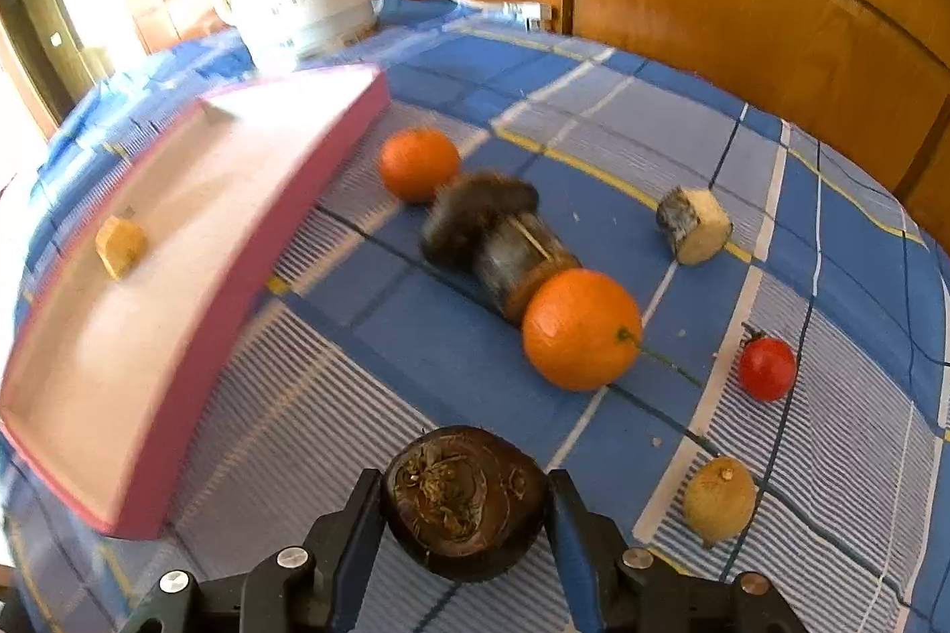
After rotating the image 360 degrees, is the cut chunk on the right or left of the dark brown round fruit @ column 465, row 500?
right
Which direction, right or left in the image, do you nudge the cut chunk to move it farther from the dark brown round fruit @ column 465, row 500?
right
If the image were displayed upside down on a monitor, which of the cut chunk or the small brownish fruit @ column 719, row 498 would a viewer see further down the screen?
the cut chunk
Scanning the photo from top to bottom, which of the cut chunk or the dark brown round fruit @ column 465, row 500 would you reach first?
the cut chunk
